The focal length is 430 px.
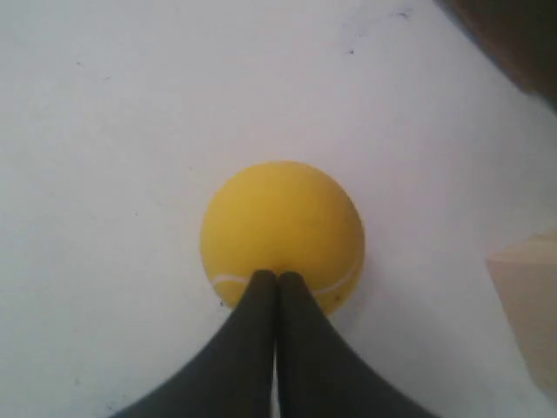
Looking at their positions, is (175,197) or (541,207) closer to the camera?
(175,197)

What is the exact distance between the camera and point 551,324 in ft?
0.554

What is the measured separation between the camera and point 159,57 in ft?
0.611

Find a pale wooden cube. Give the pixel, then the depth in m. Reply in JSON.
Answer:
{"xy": [526, 296], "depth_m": 0.178}

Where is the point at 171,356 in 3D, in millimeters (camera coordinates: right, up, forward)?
(-42, -65, 169)

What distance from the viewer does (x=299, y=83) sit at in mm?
195

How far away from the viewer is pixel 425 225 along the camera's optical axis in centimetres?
19.4

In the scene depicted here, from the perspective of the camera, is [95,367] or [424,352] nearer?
[95,367]

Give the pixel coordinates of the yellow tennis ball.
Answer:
[280, 228]

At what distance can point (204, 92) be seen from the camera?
0.614 feet

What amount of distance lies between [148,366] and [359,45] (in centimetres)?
16.6

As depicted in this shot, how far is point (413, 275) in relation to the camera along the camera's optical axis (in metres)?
0.190

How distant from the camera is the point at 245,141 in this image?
0.187 metres

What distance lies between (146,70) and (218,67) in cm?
3.0

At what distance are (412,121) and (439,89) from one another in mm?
21

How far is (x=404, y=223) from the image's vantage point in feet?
0.632

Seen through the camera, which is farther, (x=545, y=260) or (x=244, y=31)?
(x=244, y=31)

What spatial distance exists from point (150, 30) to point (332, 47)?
8.2 centimetres

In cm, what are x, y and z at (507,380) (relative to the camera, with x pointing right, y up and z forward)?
(10.1, -8.3, 18.9)
